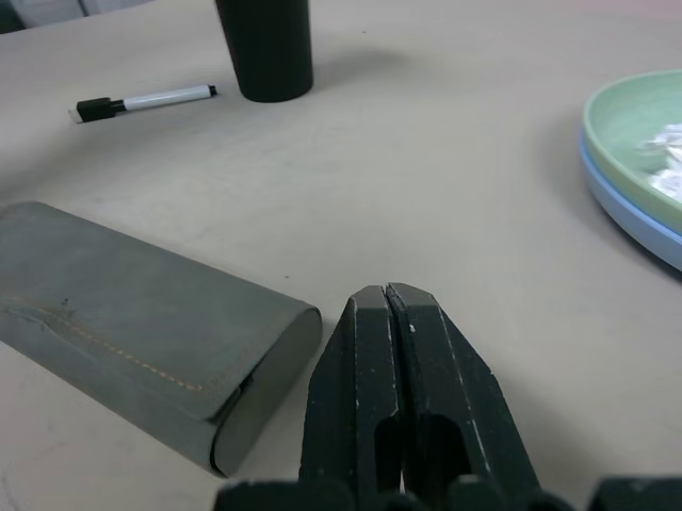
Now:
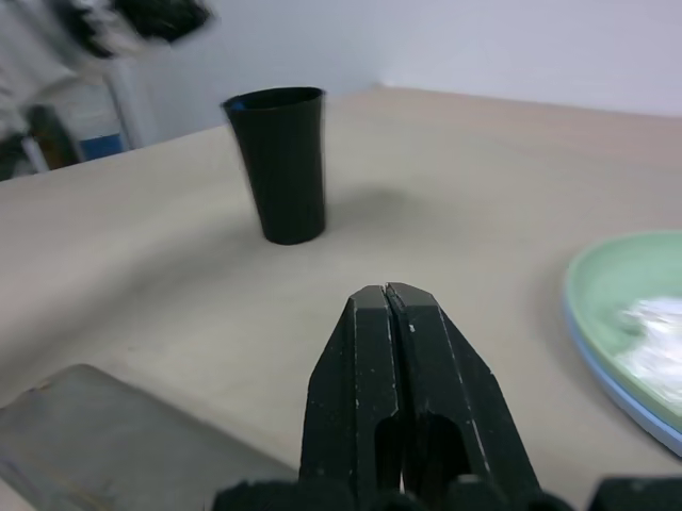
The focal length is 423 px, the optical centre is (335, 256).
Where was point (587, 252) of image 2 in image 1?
[608, 83]
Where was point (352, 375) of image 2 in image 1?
on the gripper
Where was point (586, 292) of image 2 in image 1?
[602, 127]
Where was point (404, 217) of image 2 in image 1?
[399, 74]
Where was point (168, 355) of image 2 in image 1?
[138, 203]
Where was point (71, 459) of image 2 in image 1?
[24, 283]
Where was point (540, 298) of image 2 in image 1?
[549, 143]
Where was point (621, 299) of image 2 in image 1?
[639, 138]
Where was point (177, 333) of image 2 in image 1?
[147, 184]
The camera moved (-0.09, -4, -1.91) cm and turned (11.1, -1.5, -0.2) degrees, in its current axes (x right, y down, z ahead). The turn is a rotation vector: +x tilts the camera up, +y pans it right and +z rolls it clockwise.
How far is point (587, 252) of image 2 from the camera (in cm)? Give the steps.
In image 1: (608, 83)
Lens distortion: small
With the camera's turn undone = (608, 83) rotated by (-11.1, 1.5, 0.2) degrees = (608, 172)
Parallax in y = 172 - 252 = -80 px
Pixels from centre = 172 - 256 = -84 px
Depth = (focal length × move down - pixels from centre × move ahead) / parallax = (423 × (-4) - (-84) × (-1.91)) / (-80) = (-1692 - 160.44) / (-80) = -1852.44 / (-80) = 23.2 cm
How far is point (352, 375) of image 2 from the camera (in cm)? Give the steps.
In image 1: it moves with the camera, so can't triangulate
Estimated depth ≈ 6.6 cm
